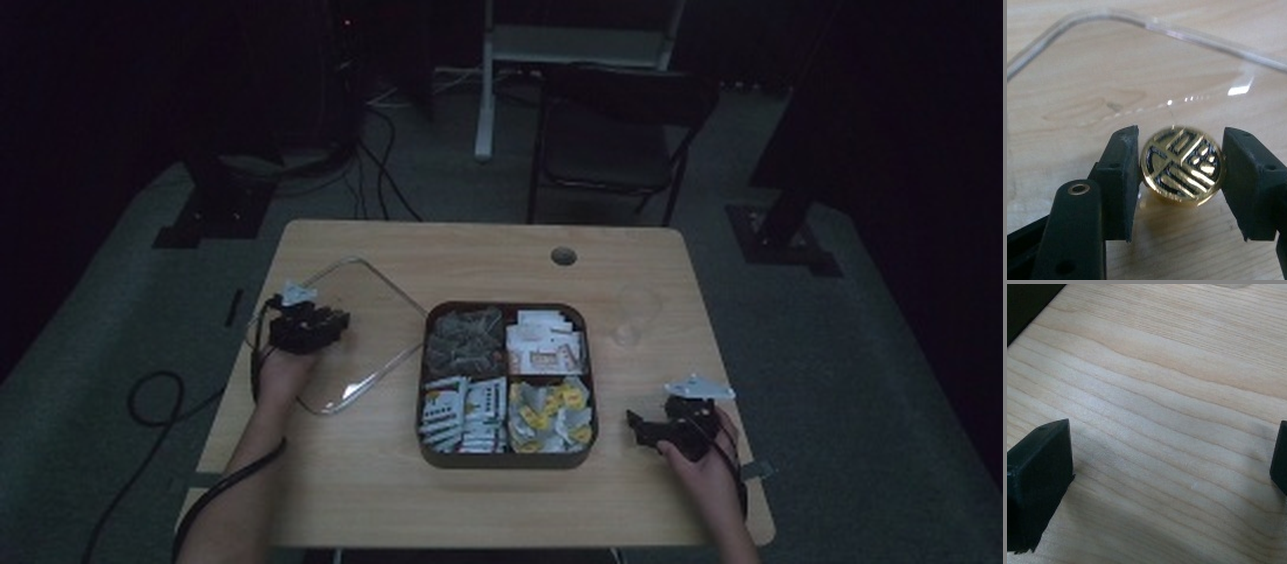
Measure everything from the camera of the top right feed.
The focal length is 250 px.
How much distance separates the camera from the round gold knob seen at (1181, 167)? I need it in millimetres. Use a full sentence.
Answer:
The round gold knob seen at (1181, 167) appears at a camera distance of 89 millimeters.
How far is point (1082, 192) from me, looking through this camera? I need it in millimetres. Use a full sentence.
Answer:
Point (1082, 192) lies at roughly 72 millimeters from the camera.
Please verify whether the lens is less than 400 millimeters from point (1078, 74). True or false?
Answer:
True.
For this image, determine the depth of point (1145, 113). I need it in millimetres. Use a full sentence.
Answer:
Relative to the camera, point (1145, 113) sits at a depth of 151 millimeters.
